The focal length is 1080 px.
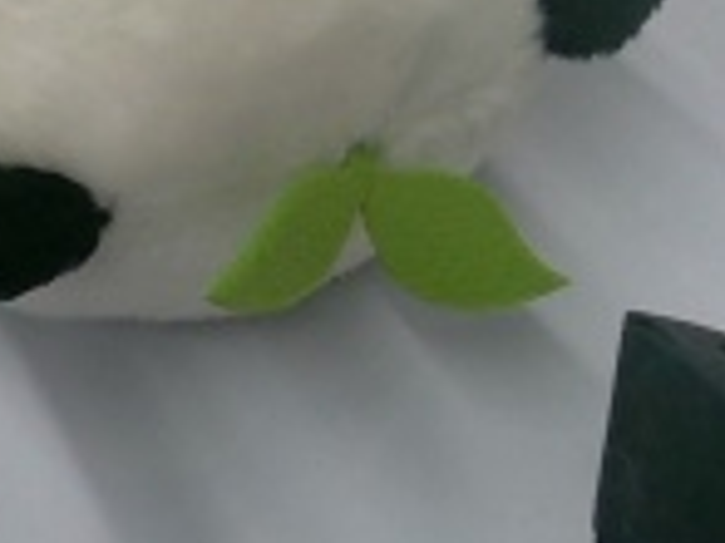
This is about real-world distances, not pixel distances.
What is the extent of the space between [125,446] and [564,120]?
107 mm

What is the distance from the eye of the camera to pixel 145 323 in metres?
0.194

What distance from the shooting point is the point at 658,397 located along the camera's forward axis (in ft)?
0.327

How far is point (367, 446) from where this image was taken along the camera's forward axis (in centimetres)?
17.9

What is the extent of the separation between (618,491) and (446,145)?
0.067 m

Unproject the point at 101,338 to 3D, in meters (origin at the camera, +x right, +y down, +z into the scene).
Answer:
(-0.048, 0.012, 0.192)

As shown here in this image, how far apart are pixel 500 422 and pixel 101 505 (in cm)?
6.7

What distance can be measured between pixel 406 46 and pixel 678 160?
0.280 ft

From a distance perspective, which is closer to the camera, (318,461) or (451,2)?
(451,2)

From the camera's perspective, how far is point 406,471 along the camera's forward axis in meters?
0.176

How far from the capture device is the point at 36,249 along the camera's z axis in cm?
13.2

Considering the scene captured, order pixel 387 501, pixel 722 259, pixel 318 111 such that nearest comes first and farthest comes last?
1. pixel 318 111
2. pixel 387 501
3. pixel 722 259

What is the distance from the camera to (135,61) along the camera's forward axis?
0.129m

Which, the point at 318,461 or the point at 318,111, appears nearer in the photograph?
the point at 318,111

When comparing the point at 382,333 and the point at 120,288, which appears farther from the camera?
the point at 382,333

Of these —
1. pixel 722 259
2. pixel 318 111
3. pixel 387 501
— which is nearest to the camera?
pixel 318 111

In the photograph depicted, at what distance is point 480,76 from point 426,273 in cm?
2.9

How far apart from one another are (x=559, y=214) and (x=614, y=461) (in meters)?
0.099

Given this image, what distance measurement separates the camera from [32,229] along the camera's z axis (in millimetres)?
131

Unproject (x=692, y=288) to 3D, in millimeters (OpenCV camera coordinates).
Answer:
(55, 3, 196)

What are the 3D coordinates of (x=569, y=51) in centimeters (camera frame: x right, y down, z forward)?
(3.1, -3.4, 17.4)

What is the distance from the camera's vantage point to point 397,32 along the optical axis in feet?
0.471

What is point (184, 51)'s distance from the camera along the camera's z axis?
0.130 meters
